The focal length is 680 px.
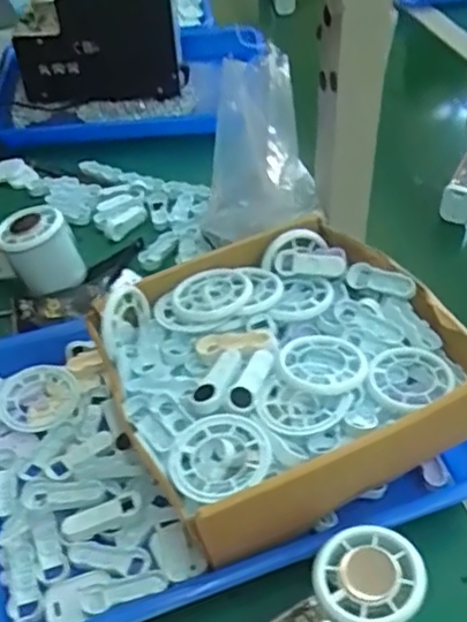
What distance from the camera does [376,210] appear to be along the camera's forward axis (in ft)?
4.422

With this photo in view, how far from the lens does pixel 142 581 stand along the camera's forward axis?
404 mm

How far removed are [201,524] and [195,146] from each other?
1.654ft

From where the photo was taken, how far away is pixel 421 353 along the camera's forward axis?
0.445m

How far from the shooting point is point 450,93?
3.890ft

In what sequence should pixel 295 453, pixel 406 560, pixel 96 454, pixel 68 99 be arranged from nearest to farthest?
pixel 406 560
pixel 295 453
pixel 96 454
pixel 68 99

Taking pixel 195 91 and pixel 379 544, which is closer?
pixel 379 544

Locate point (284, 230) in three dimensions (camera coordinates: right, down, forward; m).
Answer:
(0.038, -0.057, 0.504)

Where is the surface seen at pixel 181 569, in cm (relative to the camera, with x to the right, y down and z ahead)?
(-3.2, 16.0, 41.1)

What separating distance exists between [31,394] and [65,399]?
25 mm

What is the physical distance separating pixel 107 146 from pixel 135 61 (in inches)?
4.41

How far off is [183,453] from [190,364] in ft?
0.248

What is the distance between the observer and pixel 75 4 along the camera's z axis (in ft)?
2.563

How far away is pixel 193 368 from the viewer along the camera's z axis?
45.6 centimetres

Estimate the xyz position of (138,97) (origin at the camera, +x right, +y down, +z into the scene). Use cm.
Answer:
(-10.9, -24.8, 84.3)

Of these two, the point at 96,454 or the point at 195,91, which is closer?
the point at 96,454

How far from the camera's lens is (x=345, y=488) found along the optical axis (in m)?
0.394

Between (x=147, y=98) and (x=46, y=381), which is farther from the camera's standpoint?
(x=147, y=98)

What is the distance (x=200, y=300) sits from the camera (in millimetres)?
489

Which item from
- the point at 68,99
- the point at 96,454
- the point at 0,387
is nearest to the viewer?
the point at 96,454

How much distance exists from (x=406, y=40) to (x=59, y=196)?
2.385ft

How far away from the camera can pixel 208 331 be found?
1.527 feet

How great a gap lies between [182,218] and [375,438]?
0.368 m
